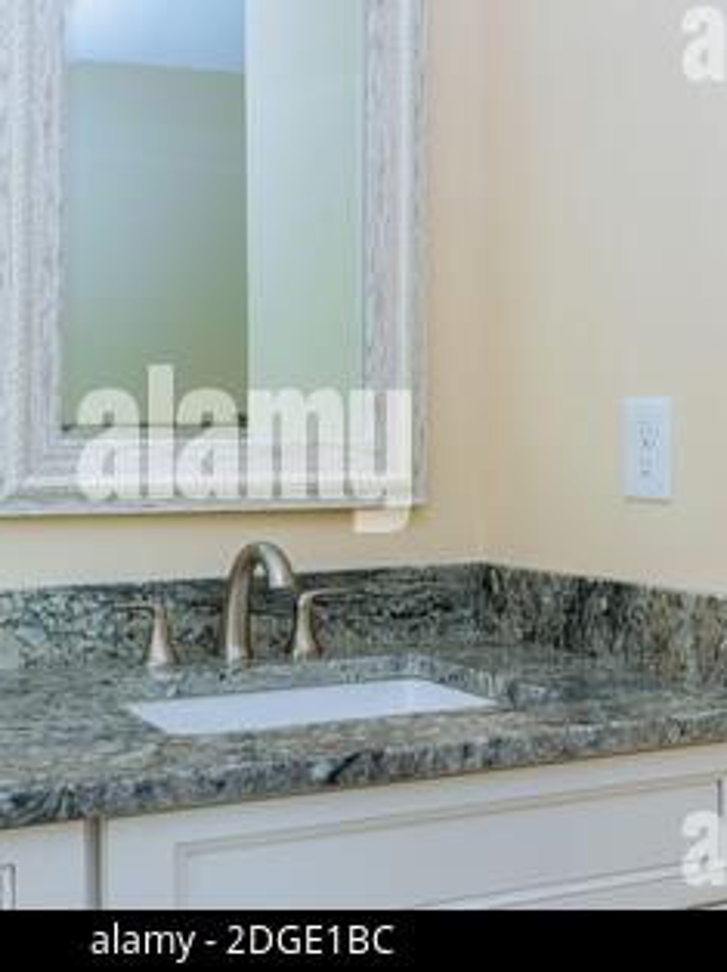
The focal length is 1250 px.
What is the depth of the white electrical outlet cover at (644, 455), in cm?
142.3
